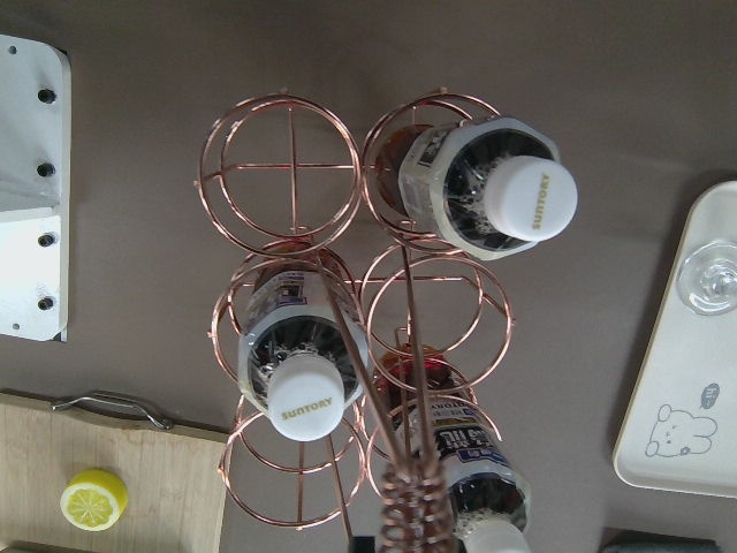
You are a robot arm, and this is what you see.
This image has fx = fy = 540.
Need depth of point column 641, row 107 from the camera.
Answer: Around 17.0 inches
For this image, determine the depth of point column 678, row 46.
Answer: Around 16.4 inches
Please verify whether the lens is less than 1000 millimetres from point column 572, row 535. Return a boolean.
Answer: True
